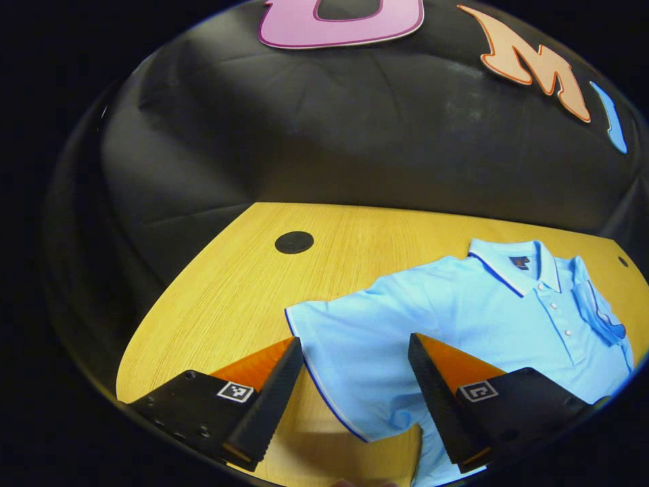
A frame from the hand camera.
[request] Where along the depth axis is the wooden table at (x=231, y=297), counting from the camera? Report lengths in cm.
[reply] About 21.2 cm
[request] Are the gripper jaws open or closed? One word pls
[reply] Open
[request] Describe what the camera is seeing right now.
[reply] A two-fingered gripper is over a wooden table with a light blue polo shirt on it, in front of a black backdrop with colorful letters.
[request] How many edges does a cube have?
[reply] A cube has 12 edges.
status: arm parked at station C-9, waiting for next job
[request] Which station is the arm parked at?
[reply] The arm is parked at station C-9.
[request] depth from camera for the spot at pixel (x=351, y=215)
Report lengths in cm.
[reply] About 36.4 cm
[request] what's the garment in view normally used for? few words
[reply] Wearing on the upper body
